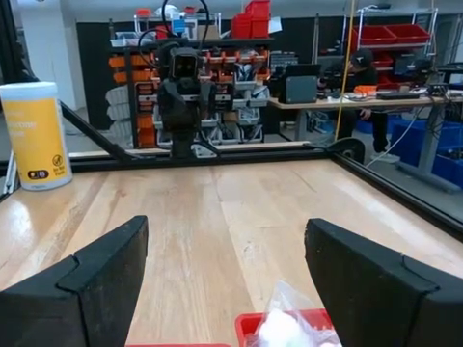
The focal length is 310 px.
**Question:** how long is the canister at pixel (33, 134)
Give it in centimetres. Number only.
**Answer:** 18.7

